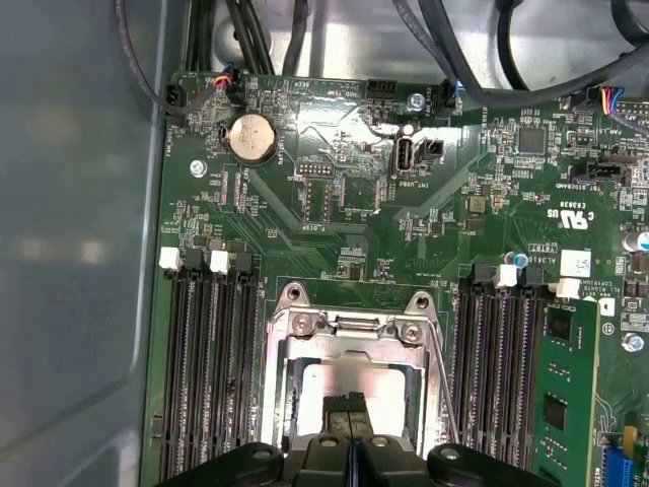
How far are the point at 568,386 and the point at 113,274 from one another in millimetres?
177

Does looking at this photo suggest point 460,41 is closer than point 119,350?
No

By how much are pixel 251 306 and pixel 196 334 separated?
0.088 ft

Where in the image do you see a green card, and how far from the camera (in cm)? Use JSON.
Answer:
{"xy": [564, 391], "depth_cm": 15.3}

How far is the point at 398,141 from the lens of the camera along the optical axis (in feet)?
0.536

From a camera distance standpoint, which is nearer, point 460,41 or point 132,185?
point 132,185

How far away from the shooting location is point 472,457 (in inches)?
4.04

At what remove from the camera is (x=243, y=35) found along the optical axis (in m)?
0.189

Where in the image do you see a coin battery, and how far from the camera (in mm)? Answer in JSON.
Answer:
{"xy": [250, 137], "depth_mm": 172}

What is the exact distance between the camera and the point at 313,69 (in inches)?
7.63

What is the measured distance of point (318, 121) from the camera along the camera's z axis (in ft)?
0.584

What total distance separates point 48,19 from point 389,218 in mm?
134

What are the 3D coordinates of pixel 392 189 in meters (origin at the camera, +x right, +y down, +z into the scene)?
(0.031, -0.026, 0.177)

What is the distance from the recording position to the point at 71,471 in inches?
5.17

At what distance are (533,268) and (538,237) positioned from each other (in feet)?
0.075

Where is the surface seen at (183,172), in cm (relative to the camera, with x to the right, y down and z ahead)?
(-6.2, -3.3, 17.9)

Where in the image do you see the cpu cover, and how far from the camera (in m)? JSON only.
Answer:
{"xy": [339, 326], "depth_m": 0.170}

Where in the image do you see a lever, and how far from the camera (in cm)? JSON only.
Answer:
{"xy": [441, 376], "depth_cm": 17.2}

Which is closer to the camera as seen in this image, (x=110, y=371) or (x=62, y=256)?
(x=62, y=256)

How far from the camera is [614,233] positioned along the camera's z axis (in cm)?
17.5

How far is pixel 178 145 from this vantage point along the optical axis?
0.179 metres
